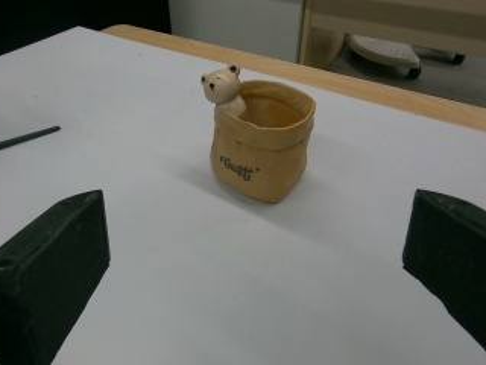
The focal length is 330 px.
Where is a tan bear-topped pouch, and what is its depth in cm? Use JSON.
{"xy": [261, 140], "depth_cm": 23.9}
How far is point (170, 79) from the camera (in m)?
0.457
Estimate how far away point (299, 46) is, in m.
1.486
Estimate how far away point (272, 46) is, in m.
1.545
